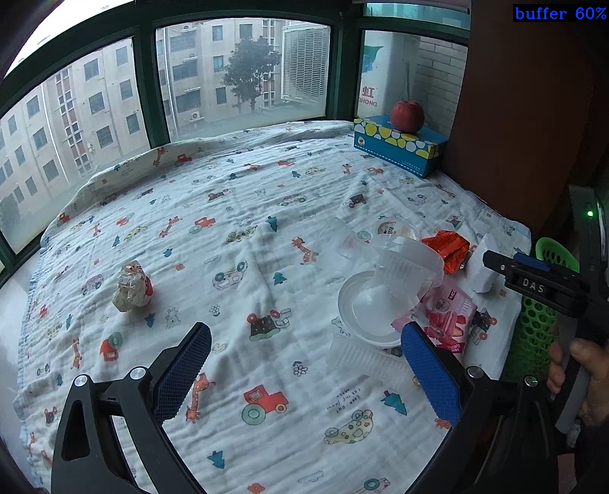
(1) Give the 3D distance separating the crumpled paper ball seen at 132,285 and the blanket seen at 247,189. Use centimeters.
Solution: approx 27.6 cm
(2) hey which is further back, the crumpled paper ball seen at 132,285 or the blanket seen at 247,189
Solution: I'd go with the blanket.
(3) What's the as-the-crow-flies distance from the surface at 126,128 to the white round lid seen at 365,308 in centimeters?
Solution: I get 64.7 cm.
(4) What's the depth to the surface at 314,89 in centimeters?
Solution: 65.9 cm.
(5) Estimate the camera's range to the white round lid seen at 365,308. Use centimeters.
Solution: Around 24.1 cm.
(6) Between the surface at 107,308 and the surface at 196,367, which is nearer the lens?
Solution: That would be the surface at 196,367.
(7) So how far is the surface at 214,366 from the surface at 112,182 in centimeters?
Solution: Just about 52.5 cm.
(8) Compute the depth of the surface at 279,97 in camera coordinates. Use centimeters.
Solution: Estimated at 61.1 cm.
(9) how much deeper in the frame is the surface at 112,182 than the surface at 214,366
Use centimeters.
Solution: The gap is 21.1 cm.
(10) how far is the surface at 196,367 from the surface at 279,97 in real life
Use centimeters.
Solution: It's about 76.5 cm.
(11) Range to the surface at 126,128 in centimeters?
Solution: Depth: 38.7 cm.
